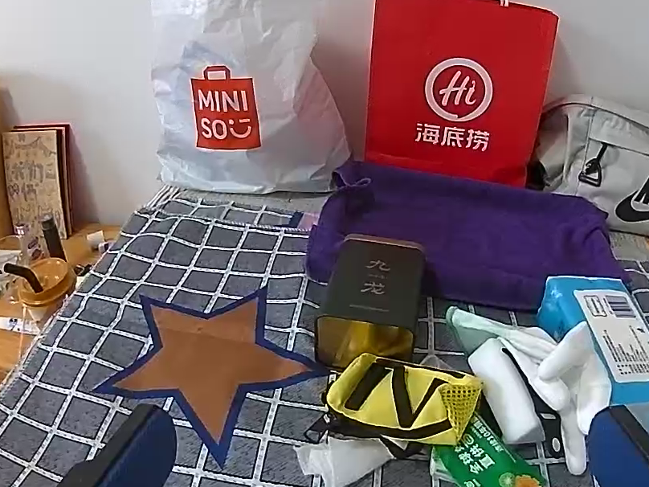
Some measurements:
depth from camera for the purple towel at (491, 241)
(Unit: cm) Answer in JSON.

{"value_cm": 59.6}

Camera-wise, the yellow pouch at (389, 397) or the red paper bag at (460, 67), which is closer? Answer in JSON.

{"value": "yellow pouch"}

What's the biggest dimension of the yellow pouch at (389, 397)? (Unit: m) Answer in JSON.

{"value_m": 0.105}

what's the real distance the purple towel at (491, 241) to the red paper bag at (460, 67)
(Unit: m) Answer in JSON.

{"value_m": 0.221}

